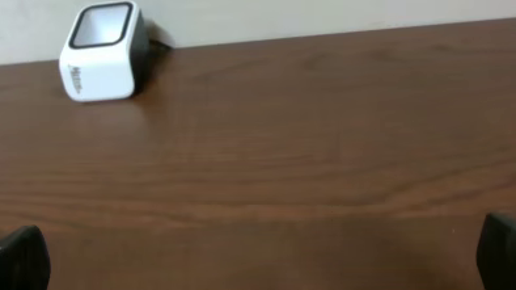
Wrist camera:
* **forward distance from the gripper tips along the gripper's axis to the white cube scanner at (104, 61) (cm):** 38
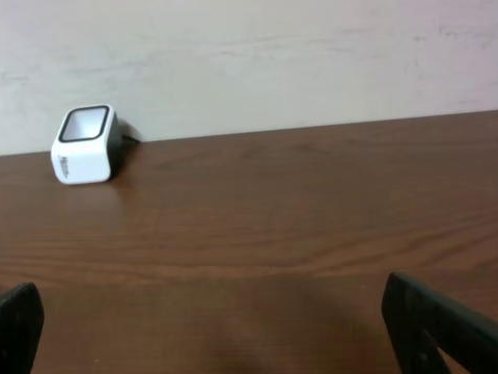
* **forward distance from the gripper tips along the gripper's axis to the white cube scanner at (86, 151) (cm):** 38
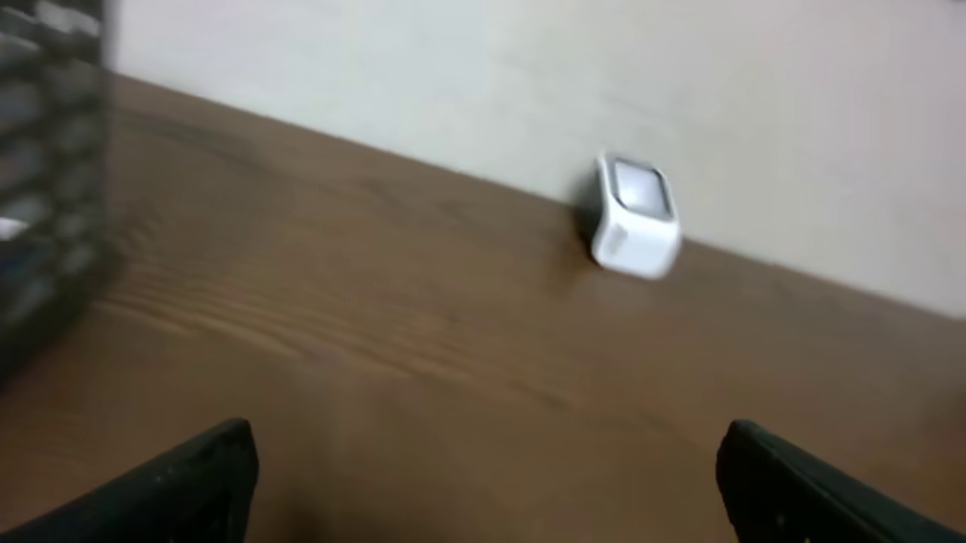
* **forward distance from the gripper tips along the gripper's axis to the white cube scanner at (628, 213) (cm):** 40
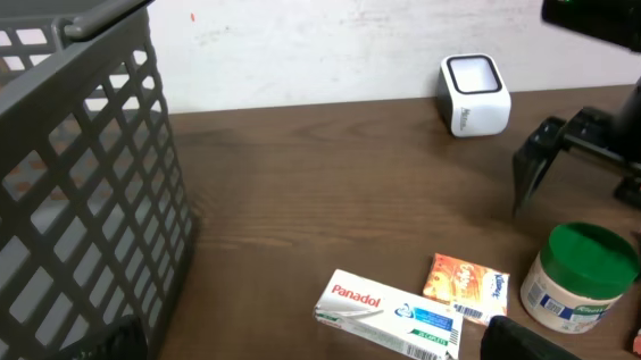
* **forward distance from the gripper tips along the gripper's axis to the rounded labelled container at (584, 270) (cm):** 17
